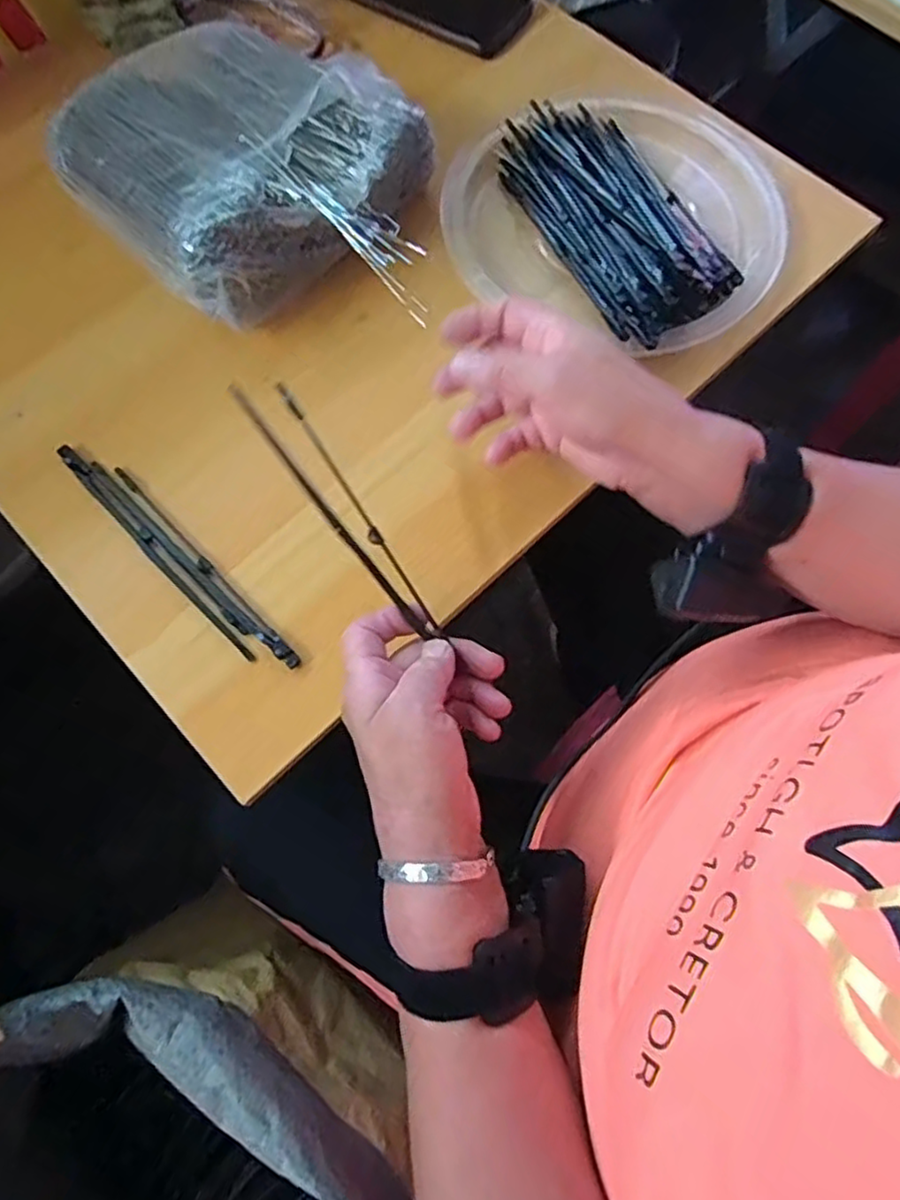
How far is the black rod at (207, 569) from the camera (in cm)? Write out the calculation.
Edge pixels: (115, 473), (298, 668)
True size ≈ 16.0 cm
Size in the image = √((298 − 115)² + (668 − 473)²) = 267 px
Focal length ≈ 670 px
Distance = focal length × true size / size in the image = 670 × 16.0 / 267 = 40.1 cm
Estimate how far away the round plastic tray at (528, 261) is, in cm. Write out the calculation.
Edge pixels: (439, 221), (789, 221)
True size ≈ 24.5 cm
Size in the image = 789 − 439 = 350 px
Distance = focal length × true size / size in the image = 670 × 24.5 / 350 = 46.9 cm
